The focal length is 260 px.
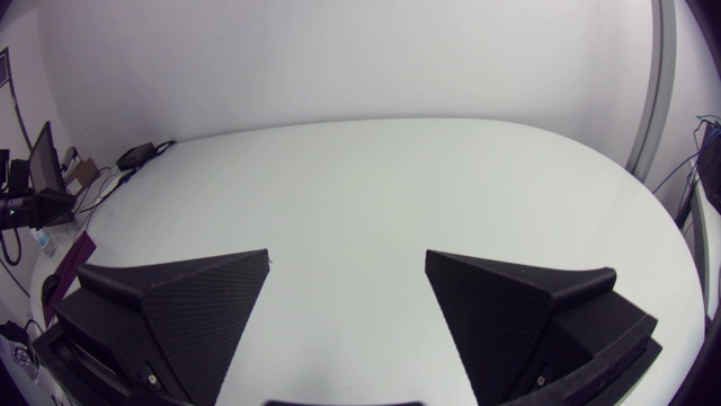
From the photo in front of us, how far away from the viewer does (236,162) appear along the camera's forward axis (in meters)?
0.615

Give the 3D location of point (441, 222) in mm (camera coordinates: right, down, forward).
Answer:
(129, 47, 351)

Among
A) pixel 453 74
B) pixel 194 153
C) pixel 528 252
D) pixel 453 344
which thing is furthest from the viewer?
pixel 194 153

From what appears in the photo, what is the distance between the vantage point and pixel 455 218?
1.156 feet

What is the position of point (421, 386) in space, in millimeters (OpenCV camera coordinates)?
(69, 191, 189)

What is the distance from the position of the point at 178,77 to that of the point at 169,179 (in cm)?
37.2

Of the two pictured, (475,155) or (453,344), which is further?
(475,155)

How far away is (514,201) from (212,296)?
0.416m

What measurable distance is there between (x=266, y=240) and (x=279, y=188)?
0.132m

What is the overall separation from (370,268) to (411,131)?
14.61 inches

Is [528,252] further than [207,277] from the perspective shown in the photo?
Yes

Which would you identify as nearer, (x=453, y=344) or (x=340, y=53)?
(x=453, y=344)

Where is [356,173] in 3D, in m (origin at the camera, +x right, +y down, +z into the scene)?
(0.010, -0.031, 0.483)

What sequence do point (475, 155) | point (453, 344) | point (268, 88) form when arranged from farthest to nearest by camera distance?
point (268, 88) > point (475, 155) > point (453, 344)

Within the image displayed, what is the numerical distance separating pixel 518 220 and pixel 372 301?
0.796 ft

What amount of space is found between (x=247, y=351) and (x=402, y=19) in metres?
0.670

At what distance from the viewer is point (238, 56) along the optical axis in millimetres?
617

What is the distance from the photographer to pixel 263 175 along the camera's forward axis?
538mm

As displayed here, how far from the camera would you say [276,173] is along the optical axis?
0.535 metres

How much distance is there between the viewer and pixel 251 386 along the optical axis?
206 millimetres

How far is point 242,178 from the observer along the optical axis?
545 mm

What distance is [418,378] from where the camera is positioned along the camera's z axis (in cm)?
19.7

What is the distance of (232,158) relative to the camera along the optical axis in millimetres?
643
